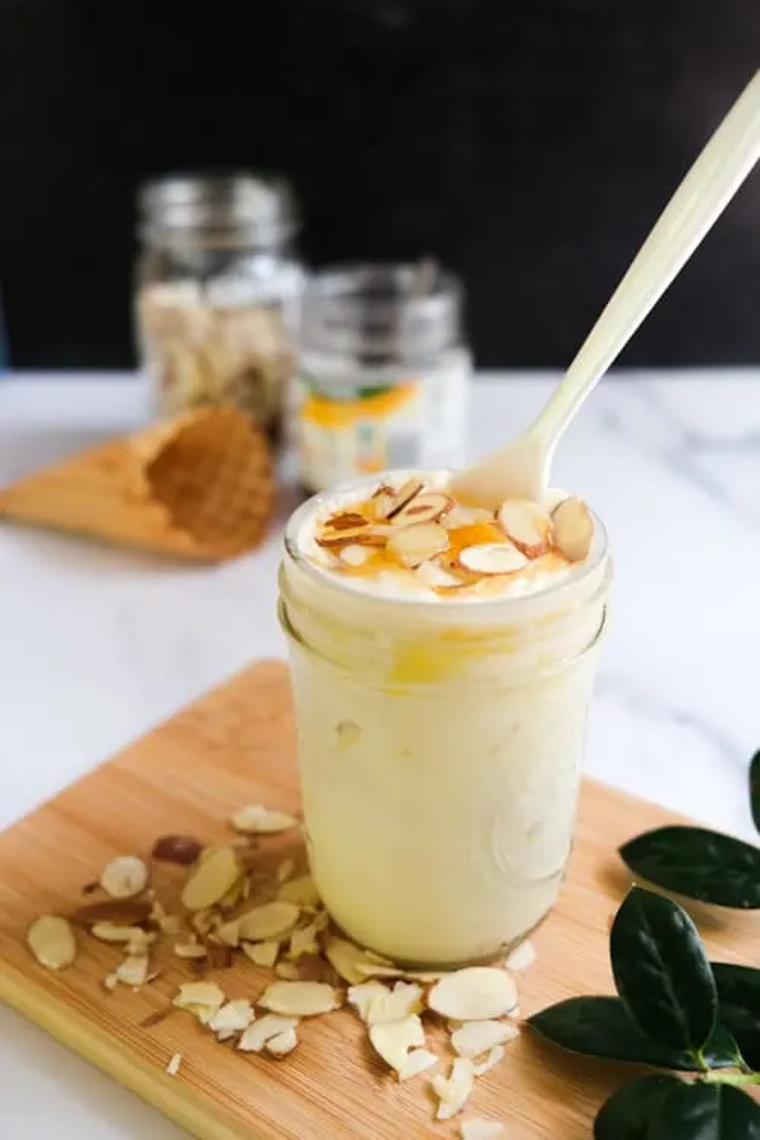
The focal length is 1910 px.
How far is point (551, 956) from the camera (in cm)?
46.0
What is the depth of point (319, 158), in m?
0.815
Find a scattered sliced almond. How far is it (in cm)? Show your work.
Location: (473, 994)
Edge pixels: (427, 999), (516, 990)
Size in pixels = sqrt((516 - 427)^2 + (999 - 990)^2) = 89 px
True size ≈ 2.1 cm
Depth = focal length * true size / size in pixels = 1910 * 2.1 / 89 = 45.1 cm
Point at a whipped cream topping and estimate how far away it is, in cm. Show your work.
Location: (441, 541)
Edge pixels: (292, 535), (593, 551)
Size in pixels = sqrt((593 - 292)^2 + (551 - 535)^2) = 301 px
True size ≈ 6.9 cm
Depth = focal length * true size / size in pixels = 1910 * 6.9 / 301 = 43.8 cm
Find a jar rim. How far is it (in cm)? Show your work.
Location: (449, 605)
Edge pixels: (285, 547), (607, 584)
Size in pixels = sqrt((607 - 285)^2 + (584 - 547)^2) = 324 px
True size ≈ 7.1 cm
Depth = focal length * true size / size in pixels = 1910 * 7.1 / 324 = 41.9 cm
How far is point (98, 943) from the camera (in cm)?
46.5
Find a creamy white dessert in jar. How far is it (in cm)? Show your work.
Location: (440, 706)
Edge pixels: (440, 961), (444, 473)
Size in pixels = sqrt((444 - 440)^2 + (961 - 473)^2) = 488 px
True size ≈ 11.2 cm
Depth = focal length * true size / size in pixels = 1910 * 11.2 / 488 = 43.8 cm
